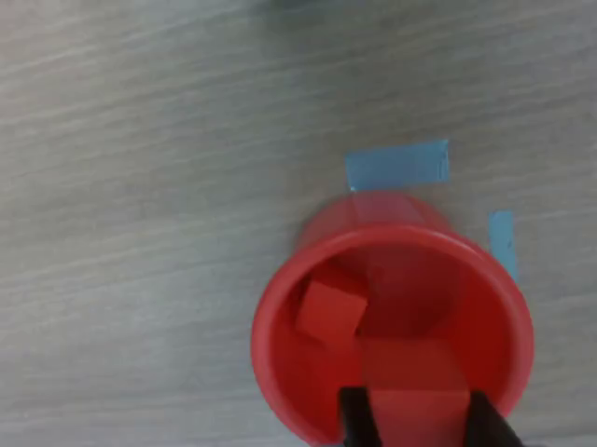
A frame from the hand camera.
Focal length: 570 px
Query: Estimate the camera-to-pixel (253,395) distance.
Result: 29.2 cm
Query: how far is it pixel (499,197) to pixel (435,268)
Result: 4.1 cm
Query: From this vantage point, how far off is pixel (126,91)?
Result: 24.5 cm
